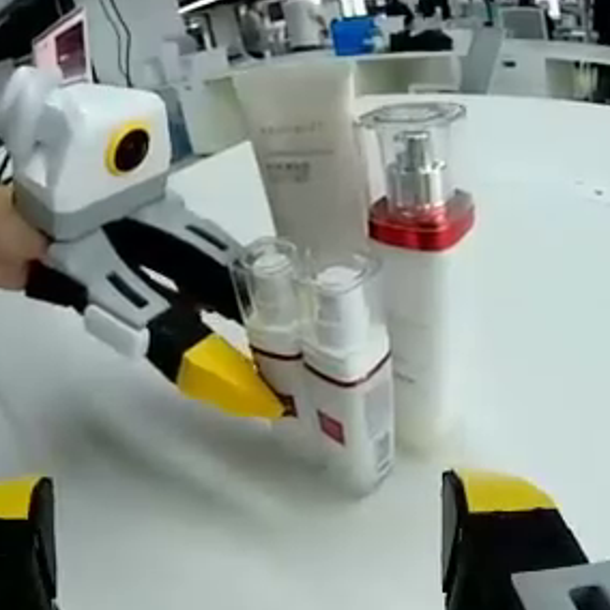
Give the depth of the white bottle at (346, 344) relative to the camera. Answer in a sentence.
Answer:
From the lens, the white bottle at (346, 344) is about 6.2 inches away.
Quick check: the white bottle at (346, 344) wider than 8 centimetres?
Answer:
No
